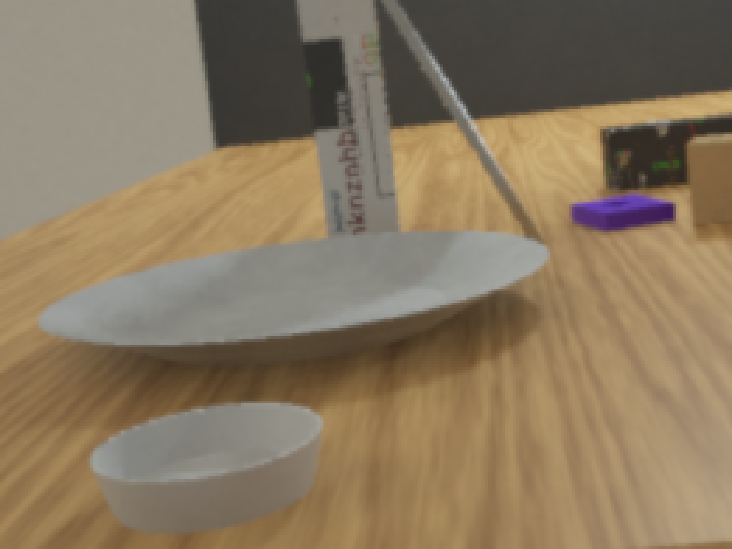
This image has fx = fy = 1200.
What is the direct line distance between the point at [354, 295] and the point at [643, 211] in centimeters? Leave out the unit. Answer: 23.5
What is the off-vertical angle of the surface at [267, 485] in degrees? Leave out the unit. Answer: 15
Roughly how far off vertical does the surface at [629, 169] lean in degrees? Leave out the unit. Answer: 0
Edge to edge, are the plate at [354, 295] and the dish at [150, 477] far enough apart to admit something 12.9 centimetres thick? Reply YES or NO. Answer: NO
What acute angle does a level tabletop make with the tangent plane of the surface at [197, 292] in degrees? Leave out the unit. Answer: 20
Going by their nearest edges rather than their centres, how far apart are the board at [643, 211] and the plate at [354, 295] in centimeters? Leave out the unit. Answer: 12.7
